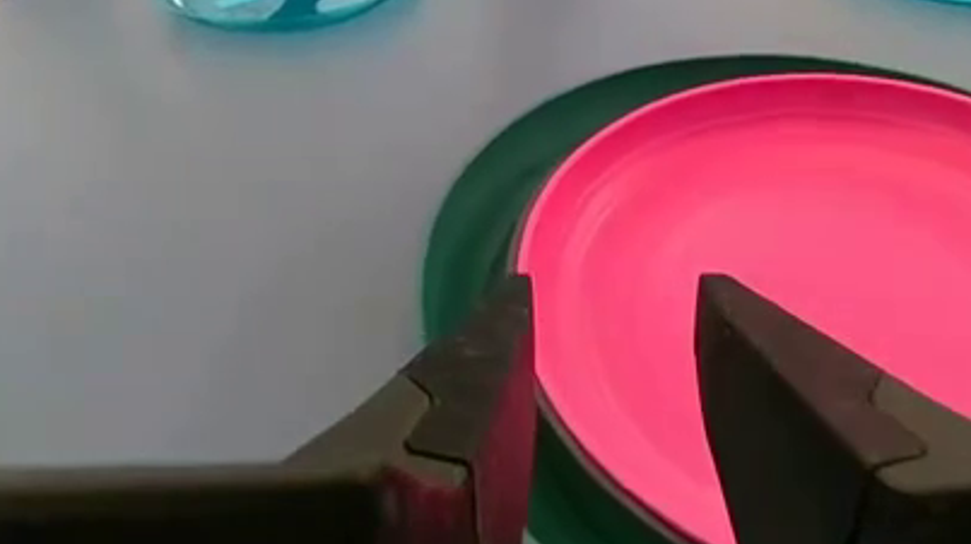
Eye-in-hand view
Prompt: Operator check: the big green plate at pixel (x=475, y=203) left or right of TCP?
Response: Left.

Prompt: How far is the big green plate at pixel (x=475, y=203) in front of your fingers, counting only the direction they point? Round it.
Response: 6in.

